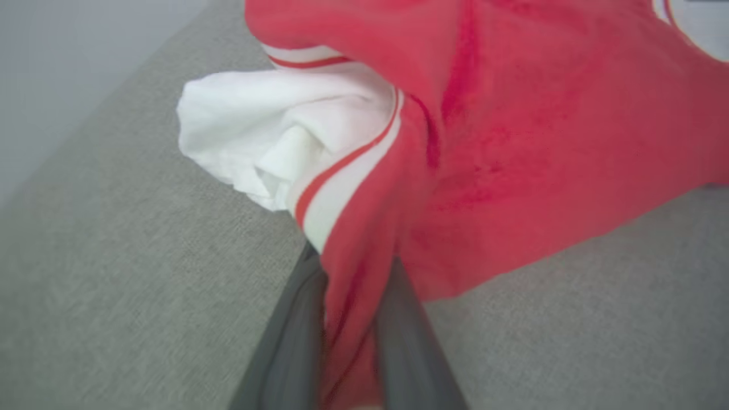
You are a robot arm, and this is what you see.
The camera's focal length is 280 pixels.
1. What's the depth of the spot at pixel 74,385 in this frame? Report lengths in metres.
~0.14 metres
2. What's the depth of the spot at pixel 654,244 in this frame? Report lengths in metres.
~0.14 metres
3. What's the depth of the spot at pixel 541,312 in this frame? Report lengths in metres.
~0.13 metres
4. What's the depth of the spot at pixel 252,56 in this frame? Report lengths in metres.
~0.21 metres
